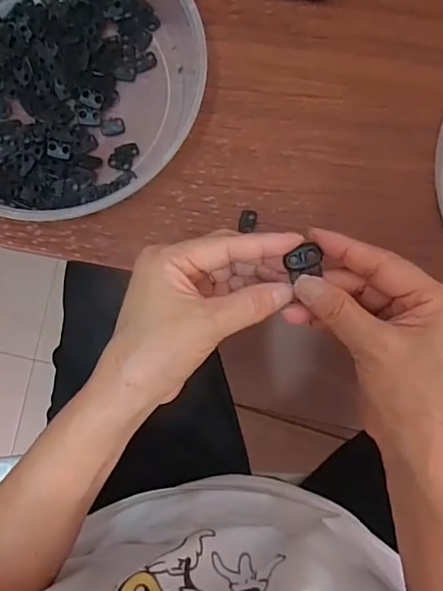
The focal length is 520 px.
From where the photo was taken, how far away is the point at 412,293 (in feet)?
0.948

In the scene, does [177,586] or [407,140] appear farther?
[407,140]

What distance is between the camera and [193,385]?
1.642 feet

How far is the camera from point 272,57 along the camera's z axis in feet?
1.416

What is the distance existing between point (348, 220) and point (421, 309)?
0.448 feet

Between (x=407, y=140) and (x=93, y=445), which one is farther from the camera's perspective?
(x=407, y=140)

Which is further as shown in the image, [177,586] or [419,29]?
[419,29]

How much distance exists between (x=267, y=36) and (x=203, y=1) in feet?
0.190

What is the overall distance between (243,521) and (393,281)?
0.213 meters

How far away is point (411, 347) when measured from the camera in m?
0.277

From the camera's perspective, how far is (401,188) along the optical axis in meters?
0.399

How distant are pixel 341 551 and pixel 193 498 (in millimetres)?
119

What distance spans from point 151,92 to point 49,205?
0.121m

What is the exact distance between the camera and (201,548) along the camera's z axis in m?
0.316

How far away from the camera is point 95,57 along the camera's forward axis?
0.414 metres

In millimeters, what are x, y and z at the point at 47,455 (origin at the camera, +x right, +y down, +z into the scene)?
(-99, 92, 288)

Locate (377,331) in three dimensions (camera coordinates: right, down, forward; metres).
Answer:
(0.083, 0.019, 0.283)

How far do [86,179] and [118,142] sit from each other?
39 millimetres

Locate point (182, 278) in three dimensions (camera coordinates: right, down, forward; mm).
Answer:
(-22, -9, 292)

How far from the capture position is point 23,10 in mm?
423

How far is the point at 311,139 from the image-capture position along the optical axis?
417mm
